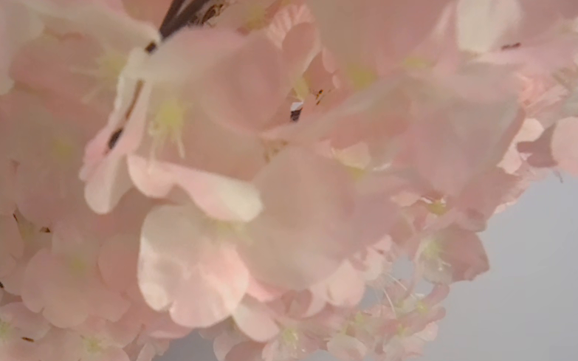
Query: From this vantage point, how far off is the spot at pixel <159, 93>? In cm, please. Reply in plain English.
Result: The estimated depth of the spot at pixel <159, 93> from the camera is 8.3 cm.
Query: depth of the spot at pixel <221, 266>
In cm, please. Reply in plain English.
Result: Measured from the camera, the spot at pixel <221, 266> is 9.2 cm away.
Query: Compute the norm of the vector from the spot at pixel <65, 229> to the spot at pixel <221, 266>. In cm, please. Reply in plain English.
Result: In the real scene, the spot at pixel <65, 229> and the spot at pixel <221, 266> are separated by 5.9 cm, point to point.
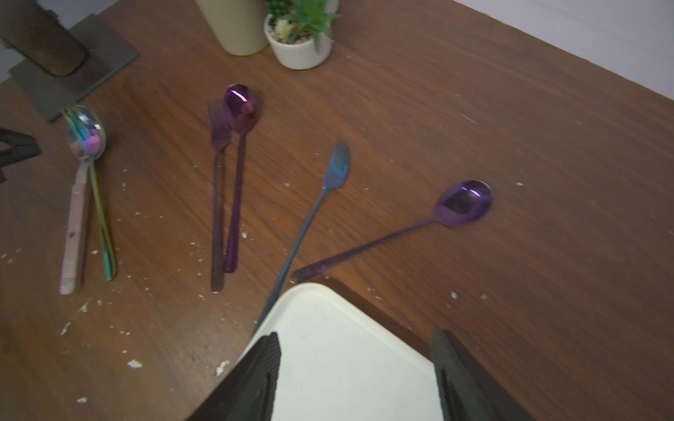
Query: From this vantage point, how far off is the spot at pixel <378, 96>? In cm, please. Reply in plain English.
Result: The estimated depth of the spot at pixel <378, 96> from the camera is 30.5 cm.
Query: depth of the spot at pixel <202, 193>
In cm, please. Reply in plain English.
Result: Measured from the camera, the spot at pixel <202, 193> is 28.0 cm away.
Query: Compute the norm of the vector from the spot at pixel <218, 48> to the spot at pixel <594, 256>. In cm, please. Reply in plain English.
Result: In the real scene, the spot at pixel <218, 48> and the spot at pixel <594, 256> are separated by 51.6 cm, point to point.
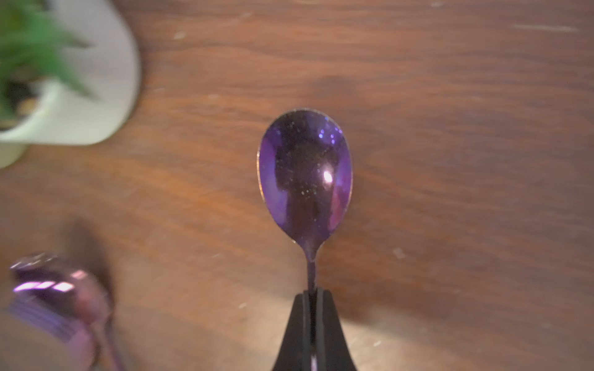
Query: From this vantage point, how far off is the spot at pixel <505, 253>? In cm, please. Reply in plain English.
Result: The estimated depth of the spot at pixel <505, 253> from the camera is 9.0 cm.
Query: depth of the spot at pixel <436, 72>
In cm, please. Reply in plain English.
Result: Measured from the camera, the spot at pixel <436, 72> is 9.4 cm away.
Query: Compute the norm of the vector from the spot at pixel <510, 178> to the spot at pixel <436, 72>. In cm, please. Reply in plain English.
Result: In the real scene, the spot at pixel <510, 178> and the spot at pixel <436, 72> are separated by 5.4 cm, point to point.
